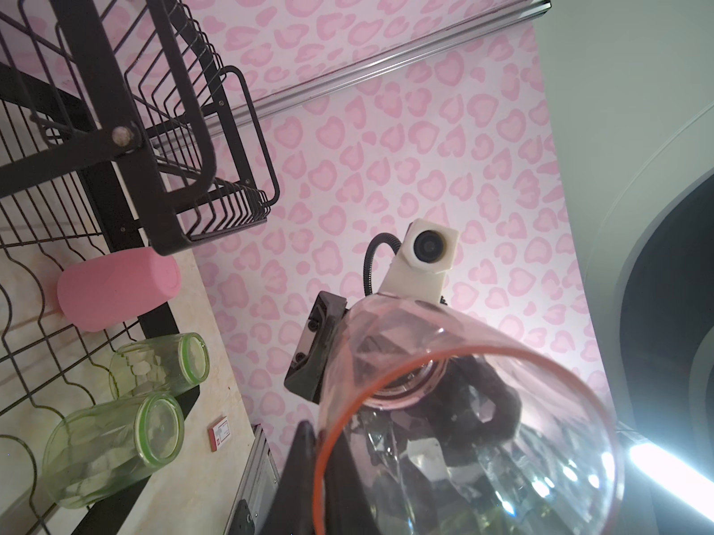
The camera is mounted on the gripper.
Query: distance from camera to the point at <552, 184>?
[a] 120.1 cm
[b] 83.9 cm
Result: [b] 83.9 cm
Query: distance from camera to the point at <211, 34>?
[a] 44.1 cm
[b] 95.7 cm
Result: [a] 44.1 cm
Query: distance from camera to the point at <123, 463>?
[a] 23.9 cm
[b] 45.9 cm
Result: [a] 23.9 cm
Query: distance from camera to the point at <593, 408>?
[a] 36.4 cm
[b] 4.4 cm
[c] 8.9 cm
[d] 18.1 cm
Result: [c] 8.9 cm
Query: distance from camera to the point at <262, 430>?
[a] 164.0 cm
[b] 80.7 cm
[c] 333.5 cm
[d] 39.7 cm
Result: [b] 80.7 cm
